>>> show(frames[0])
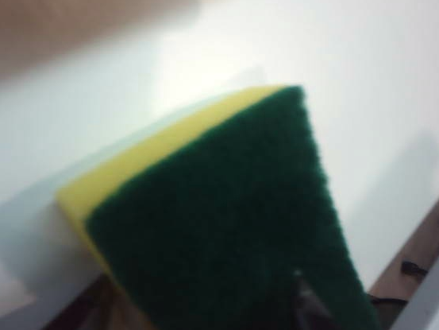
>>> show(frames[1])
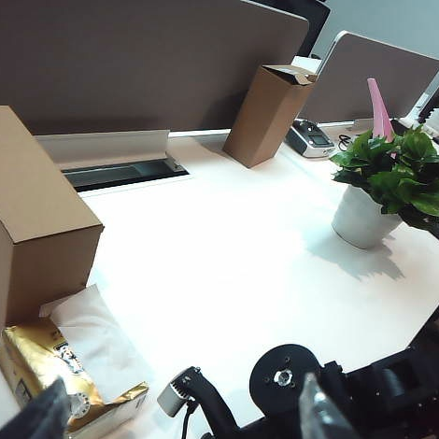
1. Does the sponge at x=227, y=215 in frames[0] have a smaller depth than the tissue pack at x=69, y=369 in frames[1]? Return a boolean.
True
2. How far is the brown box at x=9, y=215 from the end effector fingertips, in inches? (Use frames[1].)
14.4 in.
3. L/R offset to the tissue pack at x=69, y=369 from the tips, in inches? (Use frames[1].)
Left: 5.9 in.
